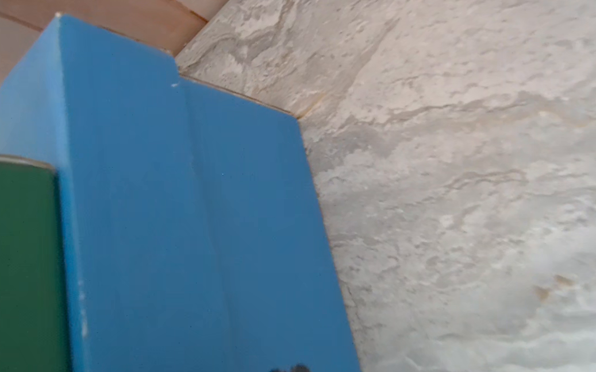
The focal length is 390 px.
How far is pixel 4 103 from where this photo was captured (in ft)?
0.364

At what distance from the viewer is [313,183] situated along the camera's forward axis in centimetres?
18.9

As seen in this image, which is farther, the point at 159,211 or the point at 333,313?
the point at 333,313

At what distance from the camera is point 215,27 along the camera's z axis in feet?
0.785

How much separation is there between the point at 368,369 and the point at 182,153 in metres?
0.123

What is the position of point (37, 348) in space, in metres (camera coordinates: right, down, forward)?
(-0.049, 0.028, 0.072)

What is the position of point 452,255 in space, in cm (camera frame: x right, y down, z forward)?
(6.1, 2.6, 15.5)

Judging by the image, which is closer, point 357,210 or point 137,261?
point 137,261

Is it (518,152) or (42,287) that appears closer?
(42,287)

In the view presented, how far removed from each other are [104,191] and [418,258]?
4.84 inches

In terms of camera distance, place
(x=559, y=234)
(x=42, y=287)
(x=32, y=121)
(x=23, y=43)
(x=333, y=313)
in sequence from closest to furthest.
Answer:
1. (x=42, y=287)
2. (x=32, y=121)
3. (x=559, y=234)
4. (x=333, y=313)
5. (x=23, y=43)

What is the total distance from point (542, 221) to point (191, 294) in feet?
0.396

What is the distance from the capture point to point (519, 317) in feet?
0.463

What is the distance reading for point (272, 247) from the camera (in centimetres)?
13.9

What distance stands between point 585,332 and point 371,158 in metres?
0.095

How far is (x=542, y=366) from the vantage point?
13.7 centimetres

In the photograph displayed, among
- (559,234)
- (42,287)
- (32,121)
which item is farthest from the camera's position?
(559,234)

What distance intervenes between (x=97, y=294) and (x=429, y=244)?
4.88 inches

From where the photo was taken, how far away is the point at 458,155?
15.5 centimetres

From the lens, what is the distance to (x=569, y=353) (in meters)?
0.133

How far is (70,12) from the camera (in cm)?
23.7

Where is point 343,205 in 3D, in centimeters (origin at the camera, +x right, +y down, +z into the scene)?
(2.1, 0.8, 18.3)
